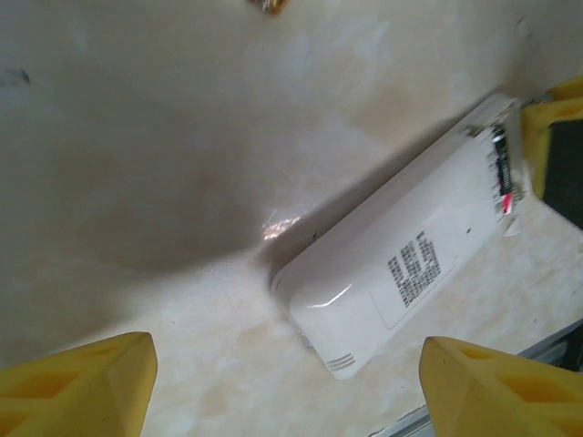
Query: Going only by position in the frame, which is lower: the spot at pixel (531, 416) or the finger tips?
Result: The spot at pixel (531, 416).
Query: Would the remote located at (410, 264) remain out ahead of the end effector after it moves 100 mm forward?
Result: No.
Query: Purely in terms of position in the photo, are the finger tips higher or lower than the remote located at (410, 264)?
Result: Lower.
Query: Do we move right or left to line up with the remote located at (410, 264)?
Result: Right.
